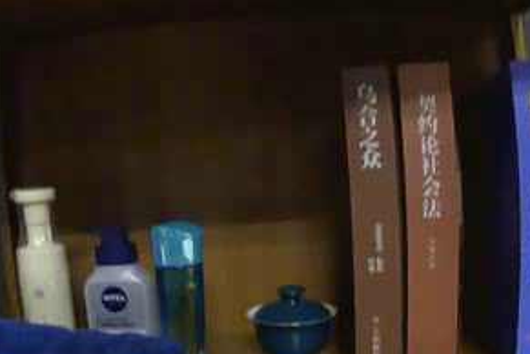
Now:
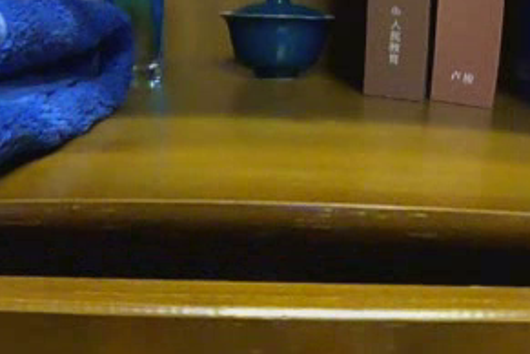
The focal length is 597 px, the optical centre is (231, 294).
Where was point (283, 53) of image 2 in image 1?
[297, 349]
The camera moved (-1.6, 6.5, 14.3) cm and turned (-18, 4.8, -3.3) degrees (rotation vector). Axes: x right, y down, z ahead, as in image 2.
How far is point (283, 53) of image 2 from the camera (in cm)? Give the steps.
Match in image 1: (297, 349)
Lens distortion: too large to triangulate
Depth ~ 34.0 cm
